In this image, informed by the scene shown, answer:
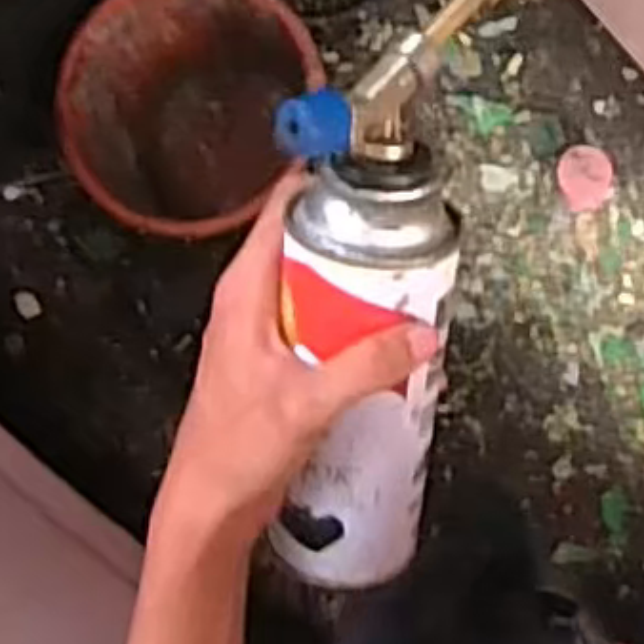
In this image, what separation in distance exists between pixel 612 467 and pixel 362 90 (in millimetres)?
1057

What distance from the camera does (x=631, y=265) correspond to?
4.623ft

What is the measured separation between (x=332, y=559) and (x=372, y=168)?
0.165 metres

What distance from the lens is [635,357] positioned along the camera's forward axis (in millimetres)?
1401

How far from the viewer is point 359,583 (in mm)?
506

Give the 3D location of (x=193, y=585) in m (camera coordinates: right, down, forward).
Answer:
(-0.049, 0.101, 0.468)

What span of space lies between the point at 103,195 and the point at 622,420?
640 millimetres

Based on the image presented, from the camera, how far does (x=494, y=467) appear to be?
1.425m

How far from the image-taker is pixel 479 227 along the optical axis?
1.437m

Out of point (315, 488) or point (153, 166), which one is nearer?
point (315, 488)

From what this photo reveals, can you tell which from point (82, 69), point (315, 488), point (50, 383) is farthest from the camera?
point (50, 383)

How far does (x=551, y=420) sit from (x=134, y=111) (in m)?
0.588

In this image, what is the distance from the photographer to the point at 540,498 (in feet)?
4.627

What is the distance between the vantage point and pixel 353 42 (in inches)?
58.49

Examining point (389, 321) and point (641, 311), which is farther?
point (641, 311)

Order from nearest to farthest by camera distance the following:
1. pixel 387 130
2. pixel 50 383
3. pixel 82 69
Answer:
pixel 387 130
pixel 82 69
pixel 50 383

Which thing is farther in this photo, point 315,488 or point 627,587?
point 627,587

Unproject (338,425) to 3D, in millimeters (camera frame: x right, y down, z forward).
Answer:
(6, 40, 464)

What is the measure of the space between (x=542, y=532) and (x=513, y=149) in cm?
44.9

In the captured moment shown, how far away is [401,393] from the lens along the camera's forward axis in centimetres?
46.7

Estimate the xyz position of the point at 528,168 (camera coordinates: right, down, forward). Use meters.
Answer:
(0.242, -0.179, 1.434)

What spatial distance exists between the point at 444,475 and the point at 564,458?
144 millimetres

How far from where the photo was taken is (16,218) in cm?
150.2
